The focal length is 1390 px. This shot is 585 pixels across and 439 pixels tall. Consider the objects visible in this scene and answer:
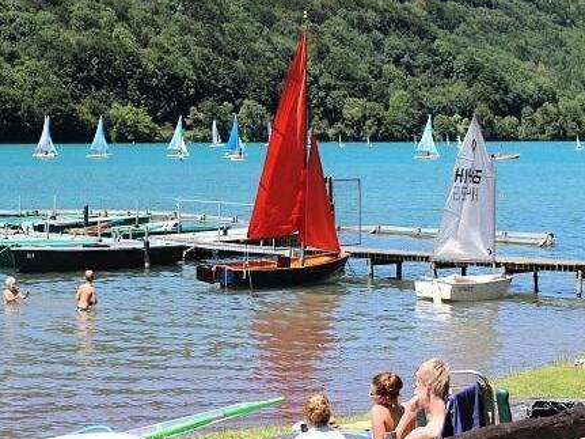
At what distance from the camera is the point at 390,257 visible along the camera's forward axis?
143ft

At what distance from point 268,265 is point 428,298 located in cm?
605

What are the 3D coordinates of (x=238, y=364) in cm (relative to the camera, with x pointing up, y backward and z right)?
(-272, -2605, -102)

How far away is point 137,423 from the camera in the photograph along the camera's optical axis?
19.7 m

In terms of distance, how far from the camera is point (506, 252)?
50641 mm

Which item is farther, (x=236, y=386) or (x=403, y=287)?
(x=403, y=287)

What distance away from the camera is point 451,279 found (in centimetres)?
3649

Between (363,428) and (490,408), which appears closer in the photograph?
(490,408)

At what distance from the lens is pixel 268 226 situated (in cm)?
4075

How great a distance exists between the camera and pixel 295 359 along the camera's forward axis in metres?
26.7

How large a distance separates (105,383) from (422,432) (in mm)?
14407

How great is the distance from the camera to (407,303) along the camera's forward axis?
3667 cm

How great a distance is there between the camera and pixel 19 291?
37614 millimetres

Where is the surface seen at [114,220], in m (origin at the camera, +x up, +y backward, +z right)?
(-0.05, -55.60, -7.12)

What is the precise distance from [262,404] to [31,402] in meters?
4.37

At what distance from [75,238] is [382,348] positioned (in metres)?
21.6

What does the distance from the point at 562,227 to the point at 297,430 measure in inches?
2335

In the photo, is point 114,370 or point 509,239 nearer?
point 114,370

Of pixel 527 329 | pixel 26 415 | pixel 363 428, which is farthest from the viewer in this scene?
pixel 527 329

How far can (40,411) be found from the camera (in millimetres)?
20619

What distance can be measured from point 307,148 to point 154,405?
65.7 ft

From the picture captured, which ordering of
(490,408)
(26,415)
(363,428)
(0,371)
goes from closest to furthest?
(490,408) < (363,428) < (26,415) < (0,371)

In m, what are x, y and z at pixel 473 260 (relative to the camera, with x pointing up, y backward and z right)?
(-1.15, -39.30, 5.10)
